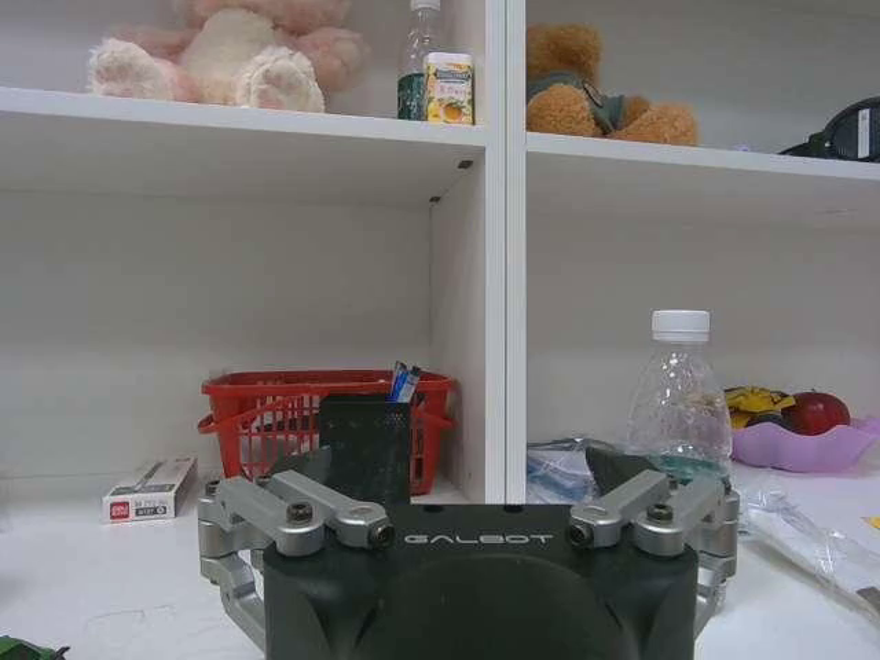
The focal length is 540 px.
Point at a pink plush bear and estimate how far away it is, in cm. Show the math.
Pixel: (230, 54)
Edges: (92, 55), (366, 55)
Size in the image = 366 - 92 = 274 px
Real size ≈ 25.1 cm
Depth = focal length · real size / size in the image = 540 · 25.1 / 274 = 49.5 cm
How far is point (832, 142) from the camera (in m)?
0.643
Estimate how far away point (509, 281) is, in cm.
47.7
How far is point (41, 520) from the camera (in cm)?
46.8
